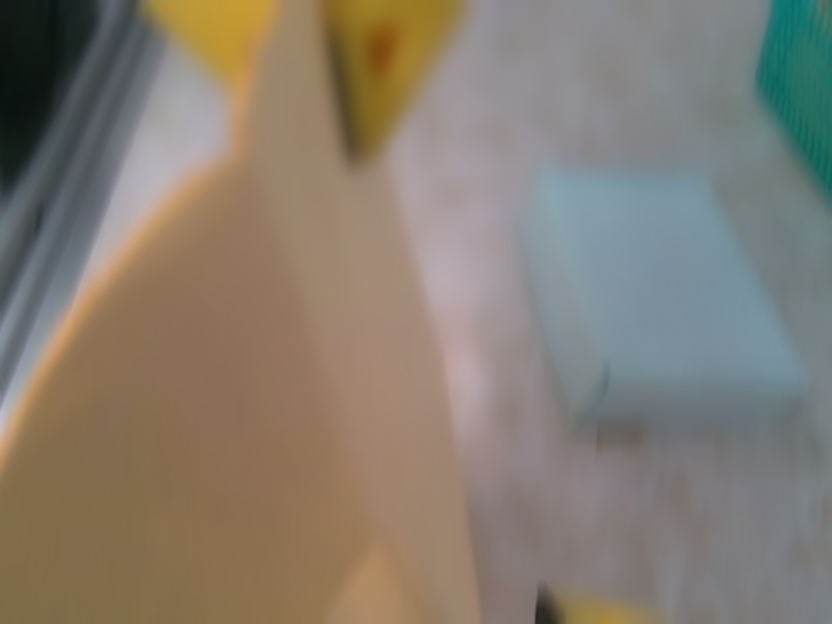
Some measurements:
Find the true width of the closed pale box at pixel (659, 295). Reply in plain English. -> The real-world width of the closed pale box at pixel (659, 295) is close to 4.4 inches.
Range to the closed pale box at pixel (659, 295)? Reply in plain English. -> The image puts the closed pale box at pixel (659, 295) at a depth of 12.6 inches.
